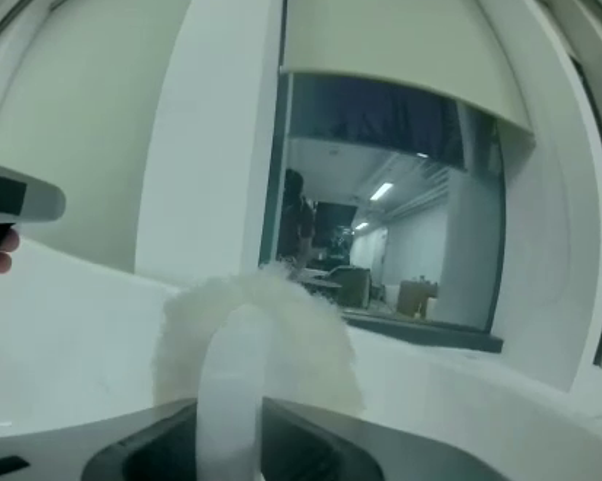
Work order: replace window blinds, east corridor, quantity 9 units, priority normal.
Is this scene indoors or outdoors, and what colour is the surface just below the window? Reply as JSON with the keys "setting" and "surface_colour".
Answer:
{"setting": "indoors", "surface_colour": "white"}
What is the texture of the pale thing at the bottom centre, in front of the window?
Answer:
fluffy and fuzzy
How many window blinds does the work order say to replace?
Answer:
The work order says to replace 9 units.
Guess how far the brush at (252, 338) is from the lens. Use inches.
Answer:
4 inches.
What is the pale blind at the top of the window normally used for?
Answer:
blocking light or giving privacy
